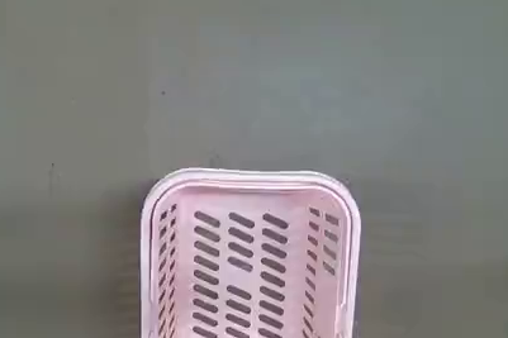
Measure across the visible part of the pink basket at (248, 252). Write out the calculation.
True size ≈ 19.7 cm
Edges: (142, 308), (352, 312)
Size in pixels = √((352 − 142)² + (312 − 308)²) = 210 px
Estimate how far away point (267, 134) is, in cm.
57.9
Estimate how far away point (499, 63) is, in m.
0.568
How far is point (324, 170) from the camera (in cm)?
58.8
